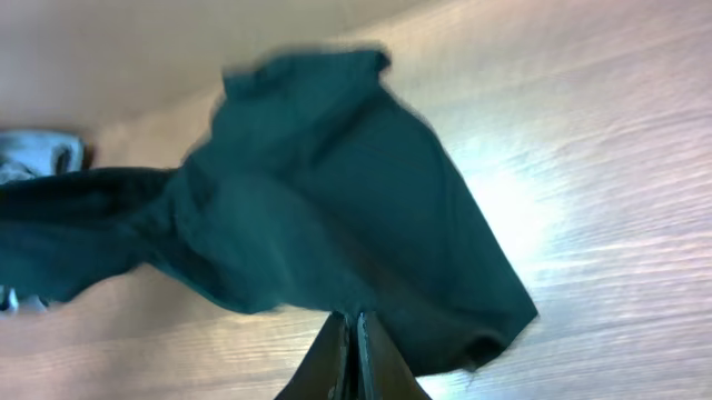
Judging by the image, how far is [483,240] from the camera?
0.399m

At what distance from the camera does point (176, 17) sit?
0.456m

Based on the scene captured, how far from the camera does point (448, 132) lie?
0.456 metres

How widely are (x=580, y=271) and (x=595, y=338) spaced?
6.5 centimetres

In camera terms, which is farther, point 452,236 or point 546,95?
point 546,95

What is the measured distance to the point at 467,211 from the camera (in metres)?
0.410

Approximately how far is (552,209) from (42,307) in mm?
774

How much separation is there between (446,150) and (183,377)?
462mm

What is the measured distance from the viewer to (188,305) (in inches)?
20.13

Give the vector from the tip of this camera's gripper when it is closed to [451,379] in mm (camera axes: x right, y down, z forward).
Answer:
(105, 159, 289)

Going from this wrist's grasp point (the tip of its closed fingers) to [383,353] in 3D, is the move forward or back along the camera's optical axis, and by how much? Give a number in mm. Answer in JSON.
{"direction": "back", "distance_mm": 27}

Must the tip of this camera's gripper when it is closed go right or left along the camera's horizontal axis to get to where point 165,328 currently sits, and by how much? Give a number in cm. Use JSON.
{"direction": "left", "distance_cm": 26.9}

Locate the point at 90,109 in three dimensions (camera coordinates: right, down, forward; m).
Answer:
(-0.435, -0.148, 0.593)

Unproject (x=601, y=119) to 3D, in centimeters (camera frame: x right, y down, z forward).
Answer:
(28.0, -8.9, 40.3)

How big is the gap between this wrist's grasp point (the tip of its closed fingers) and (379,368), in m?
0.033

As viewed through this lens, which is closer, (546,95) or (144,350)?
(546,95)

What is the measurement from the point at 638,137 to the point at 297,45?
0.454 m

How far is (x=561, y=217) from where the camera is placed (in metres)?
0.391

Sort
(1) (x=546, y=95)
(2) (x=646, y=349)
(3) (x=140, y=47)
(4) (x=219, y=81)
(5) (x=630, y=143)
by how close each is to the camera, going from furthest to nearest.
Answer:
(4) (x=219, y=81) > (3) (x=140, y=47) > (1) (x=546, y=95) > (5) (x=630, y=143) > (2) (x=646, y=349)

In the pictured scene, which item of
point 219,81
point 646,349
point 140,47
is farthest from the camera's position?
point 219,81

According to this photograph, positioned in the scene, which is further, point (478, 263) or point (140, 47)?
point (140, 47)

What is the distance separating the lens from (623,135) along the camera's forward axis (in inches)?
15.45

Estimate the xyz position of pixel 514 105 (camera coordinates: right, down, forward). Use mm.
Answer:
(198, -115, 439)

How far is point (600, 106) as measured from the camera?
0.408 m

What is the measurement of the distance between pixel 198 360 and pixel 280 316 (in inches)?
5.35

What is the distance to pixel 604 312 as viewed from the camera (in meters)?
0.357

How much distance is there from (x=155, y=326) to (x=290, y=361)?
0.224 meters
